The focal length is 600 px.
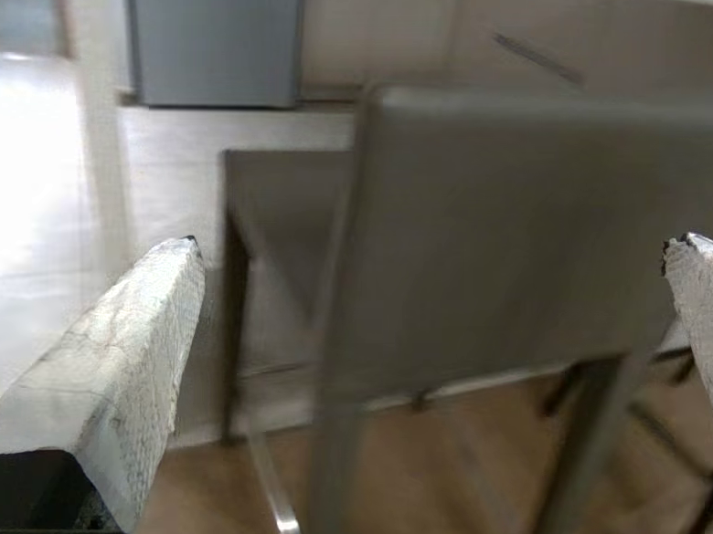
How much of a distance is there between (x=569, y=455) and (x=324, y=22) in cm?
223.0

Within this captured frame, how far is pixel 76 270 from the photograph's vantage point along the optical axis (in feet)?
4.729

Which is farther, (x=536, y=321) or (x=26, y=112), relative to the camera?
(x=26, y=112)

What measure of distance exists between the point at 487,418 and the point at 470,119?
979mm

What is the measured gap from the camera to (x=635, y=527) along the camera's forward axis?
104.8 centimetres

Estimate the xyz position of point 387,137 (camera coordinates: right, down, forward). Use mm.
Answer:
(19, -76, 348)

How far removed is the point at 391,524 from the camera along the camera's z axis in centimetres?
98.8

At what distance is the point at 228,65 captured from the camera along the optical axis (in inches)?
94.03

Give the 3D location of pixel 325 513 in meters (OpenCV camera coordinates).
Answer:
(-0.028, 0.234, 0.554)

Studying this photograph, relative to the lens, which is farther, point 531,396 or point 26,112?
point 26,112

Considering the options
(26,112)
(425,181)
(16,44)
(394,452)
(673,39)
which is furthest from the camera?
(16,44)

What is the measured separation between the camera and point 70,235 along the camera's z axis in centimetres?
156.1

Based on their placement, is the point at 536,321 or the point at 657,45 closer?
the point at 536,321

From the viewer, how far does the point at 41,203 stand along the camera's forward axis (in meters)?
1.674

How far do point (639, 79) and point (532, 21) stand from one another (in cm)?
58.0

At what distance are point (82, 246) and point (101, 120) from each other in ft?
2.991

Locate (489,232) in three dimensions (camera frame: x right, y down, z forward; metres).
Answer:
(0.095, -0.025, 0.416)

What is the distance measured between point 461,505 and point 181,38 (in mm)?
1976

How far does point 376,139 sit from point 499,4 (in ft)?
7.441

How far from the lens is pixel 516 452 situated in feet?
3.794

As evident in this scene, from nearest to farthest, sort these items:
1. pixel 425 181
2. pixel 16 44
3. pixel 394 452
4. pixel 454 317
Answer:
pixel 425 181
pixel 454 317
pixel 394 452
pixel 16 44

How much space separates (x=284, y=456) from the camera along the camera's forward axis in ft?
3.523

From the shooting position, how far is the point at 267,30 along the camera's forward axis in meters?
2.365
